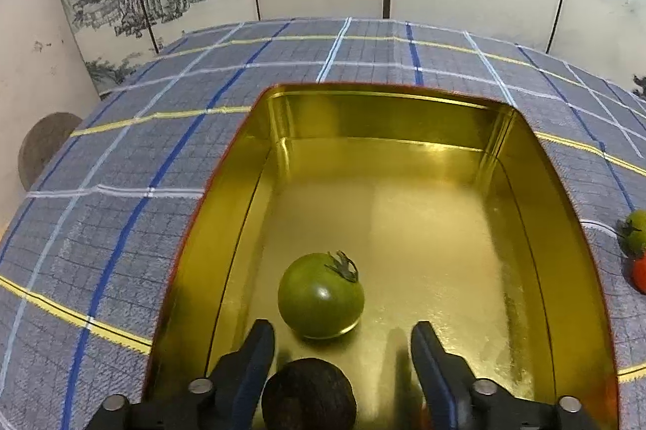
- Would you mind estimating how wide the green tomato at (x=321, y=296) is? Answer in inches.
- 1.4in or so.
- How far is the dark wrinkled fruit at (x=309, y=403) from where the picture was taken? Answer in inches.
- Maybe 3.9in.
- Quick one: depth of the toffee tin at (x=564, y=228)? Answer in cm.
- 12.6cm from the camera.
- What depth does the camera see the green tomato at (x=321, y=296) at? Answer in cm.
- Close to 11.6cm.
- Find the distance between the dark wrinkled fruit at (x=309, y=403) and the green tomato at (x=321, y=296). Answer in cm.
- Best guess: 4.1cm.
